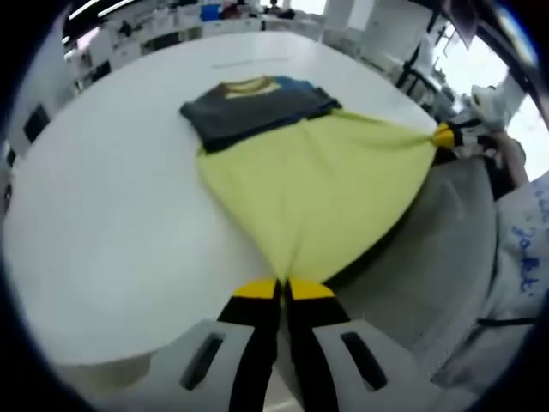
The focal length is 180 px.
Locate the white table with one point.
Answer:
(103,206)

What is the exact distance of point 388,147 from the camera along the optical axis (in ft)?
0.84

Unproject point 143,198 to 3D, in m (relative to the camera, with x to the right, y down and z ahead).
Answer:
(-0.199, -0.004, 0.210)

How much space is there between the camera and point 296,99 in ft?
1.14

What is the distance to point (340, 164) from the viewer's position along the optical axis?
0.25m

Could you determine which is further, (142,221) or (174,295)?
(142,221)

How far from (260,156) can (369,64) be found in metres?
4.51

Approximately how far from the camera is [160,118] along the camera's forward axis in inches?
11.46

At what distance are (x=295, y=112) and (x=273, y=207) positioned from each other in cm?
21.5

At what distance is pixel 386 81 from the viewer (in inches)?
24.19

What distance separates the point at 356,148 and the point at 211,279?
28.0cm

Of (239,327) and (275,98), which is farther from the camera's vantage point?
(275,98)

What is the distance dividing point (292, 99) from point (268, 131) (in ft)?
0.41

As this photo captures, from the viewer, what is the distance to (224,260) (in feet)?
0.64

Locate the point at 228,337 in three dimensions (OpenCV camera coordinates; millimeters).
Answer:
(-20, 53, 54)

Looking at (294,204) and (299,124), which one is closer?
(294,204)

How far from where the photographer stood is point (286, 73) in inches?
17.43

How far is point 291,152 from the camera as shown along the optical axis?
10.26 inches
